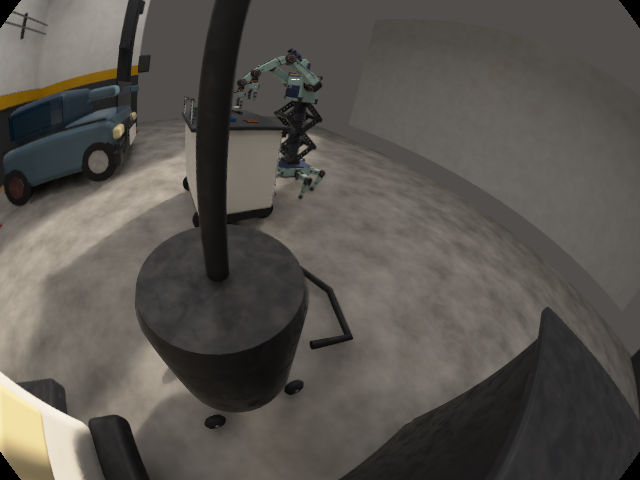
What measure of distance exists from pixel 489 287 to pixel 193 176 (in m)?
2.67

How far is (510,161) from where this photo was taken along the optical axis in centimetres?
474.2

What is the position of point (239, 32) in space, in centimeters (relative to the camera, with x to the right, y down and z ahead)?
(-11.2, -28.9, 21.6)

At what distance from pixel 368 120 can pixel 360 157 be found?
17.819 ft

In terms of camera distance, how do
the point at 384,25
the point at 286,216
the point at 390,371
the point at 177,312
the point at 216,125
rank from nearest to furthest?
the point at 216,125, the point at 177,312, the point at 390,371, the point at 286,216, the point at 384,25

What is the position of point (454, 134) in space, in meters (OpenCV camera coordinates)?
(4.277, -3.355, 5.959)

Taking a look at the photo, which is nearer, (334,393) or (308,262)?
(334,393)

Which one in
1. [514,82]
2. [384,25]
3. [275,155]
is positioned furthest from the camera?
[384,25]

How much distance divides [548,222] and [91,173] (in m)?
9.32

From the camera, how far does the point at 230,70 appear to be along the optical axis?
24.8cm

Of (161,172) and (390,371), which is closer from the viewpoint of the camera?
(390,371)

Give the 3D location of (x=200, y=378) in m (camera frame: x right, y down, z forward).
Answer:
(-0.243, 0.282, 0.368)

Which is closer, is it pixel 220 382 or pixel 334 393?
pixel 220 382

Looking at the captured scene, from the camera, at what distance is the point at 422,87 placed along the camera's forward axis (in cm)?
626.7

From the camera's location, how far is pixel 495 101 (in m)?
4.51

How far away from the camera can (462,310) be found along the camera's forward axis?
56.89 inches

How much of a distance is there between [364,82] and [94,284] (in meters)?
10.54

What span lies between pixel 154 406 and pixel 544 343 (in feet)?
4.11

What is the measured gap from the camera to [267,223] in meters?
1.84

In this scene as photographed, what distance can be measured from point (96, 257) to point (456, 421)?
2045 millimetres

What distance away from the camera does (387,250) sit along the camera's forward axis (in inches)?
74.01

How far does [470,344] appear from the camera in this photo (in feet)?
3.91

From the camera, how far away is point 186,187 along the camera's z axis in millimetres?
1957
